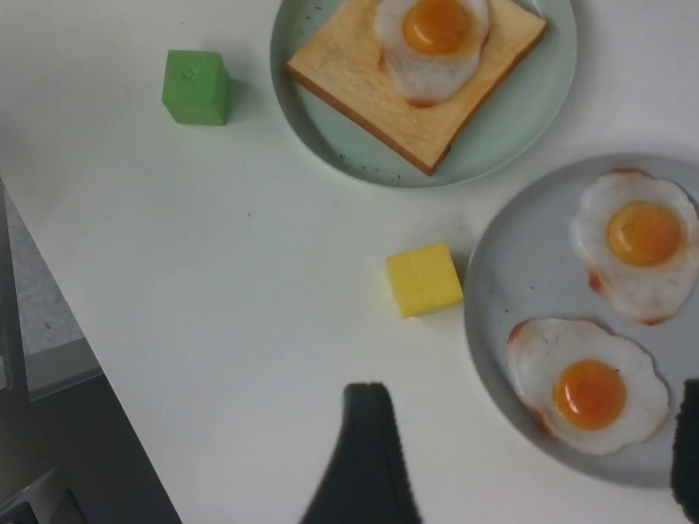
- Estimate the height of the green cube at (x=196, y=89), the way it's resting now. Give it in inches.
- Approx. 1.4 inches
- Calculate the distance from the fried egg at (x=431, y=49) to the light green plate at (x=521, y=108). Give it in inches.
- Approx. 2.7 inches
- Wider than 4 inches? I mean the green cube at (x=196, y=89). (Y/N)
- N
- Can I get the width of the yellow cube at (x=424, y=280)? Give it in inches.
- Approx. 1.4 inches
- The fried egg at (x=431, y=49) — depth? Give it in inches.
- Approx. 16.0 inches
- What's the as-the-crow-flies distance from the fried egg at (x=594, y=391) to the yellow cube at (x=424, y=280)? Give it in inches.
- Approx. 4.5 inches
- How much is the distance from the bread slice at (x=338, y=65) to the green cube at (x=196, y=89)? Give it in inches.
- Approx. 3.6 inches
